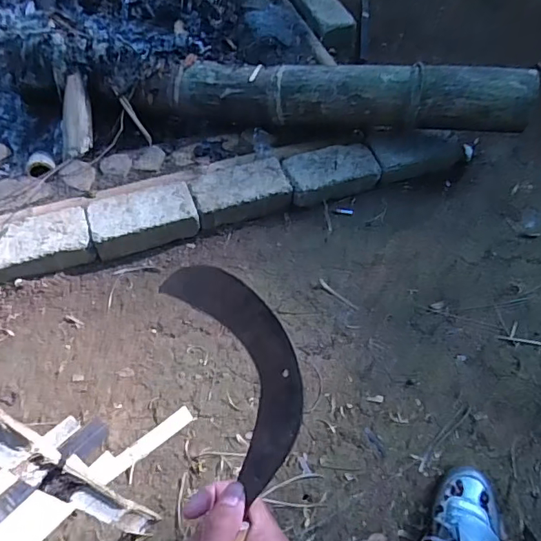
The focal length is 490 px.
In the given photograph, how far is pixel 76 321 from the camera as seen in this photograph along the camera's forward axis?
0.932 meters

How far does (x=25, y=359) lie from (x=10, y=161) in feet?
1.825

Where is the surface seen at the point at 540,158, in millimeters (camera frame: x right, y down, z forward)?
(659, -274, 1204)

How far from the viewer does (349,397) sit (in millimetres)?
852

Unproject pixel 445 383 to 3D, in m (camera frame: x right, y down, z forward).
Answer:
(0.310, 0.201, 0.872)

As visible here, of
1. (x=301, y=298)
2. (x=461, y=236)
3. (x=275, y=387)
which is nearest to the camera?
(x=275, y=387)

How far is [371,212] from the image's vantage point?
108.9 cm

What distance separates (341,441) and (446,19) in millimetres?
1341

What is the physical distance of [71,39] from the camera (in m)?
1.166

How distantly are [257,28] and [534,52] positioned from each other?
784mm

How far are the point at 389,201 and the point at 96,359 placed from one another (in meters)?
0.697

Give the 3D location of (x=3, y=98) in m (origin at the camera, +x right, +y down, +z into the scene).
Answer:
(-0.694, -0.447, 1.281)

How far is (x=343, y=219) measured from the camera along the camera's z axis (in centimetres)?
107.7

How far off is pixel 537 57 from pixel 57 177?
1296 millimetres

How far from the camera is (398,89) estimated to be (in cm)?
100.4

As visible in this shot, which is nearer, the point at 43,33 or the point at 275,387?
the point at 275,387

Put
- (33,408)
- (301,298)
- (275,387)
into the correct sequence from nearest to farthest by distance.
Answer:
(275,387), (33,408), (301,298)

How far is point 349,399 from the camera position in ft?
2.789

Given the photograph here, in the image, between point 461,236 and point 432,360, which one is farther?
point 461,236

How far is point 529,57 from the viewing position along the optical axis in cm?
137.0

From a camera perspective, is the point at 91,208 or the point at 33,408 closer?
the point at 33,408

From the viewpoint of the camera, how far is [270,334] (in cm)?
31.4

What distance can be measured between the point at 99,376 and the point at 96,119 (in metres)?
0.628
